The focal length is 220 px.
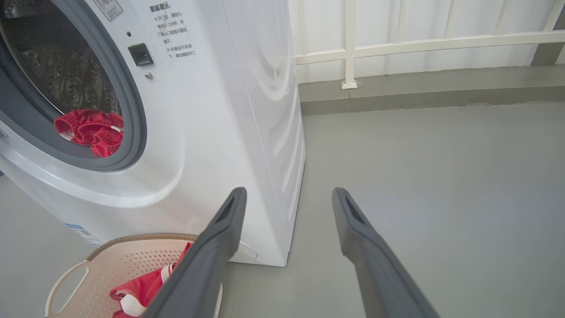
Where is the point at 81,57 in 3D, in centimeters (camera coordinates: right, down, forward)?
(-47.0, -23.5, 48.3)

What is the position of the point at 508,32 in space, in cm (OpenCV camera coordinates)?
(83.5, -46.3, 74.0)

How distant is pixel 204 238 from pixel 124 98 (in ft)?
0.89

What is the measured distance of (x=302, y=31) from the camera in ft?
2.75

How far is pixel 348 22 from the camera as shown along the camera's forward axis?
2.587 feet

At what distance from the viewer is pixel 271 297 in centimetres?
41.1

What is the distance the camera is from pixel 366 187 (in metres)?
0.59

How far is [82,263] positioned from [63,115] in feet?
0.93

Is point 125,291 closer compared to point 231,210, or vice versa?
point 231,210

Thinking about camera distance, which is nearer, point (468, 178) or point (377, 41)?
point (468, 178)

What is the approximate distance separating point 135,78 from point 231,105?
0.12 metres

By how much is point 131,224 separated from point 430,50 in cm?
111.8

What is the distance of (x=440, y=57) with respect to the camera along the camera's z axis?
884 millimetres

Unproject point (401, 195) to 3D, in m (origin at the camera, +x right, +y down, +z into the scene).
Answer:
(0.304, 0.096, 0.545)

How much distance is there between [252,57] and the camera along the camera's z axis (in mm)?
279

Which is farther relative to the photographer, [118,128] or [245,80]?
[118,128]

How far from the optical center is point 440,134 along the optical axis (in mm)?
707

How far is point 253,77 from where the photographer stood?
28.1cm

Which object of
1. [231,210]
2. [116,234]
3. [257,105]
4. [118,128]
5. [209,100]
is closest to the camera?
[231,210]

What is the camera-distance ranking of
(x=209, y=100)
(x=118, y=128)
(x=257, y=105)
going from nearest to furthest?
(x=209, y=100)
(x=257, y=105)
(x=118, y=128)

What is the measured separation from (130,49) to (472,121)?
0.96 m

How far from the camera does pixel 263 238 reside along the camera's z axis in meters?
0.37

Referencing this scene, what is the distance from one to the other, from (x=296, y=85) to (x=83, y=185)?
0.52 metres
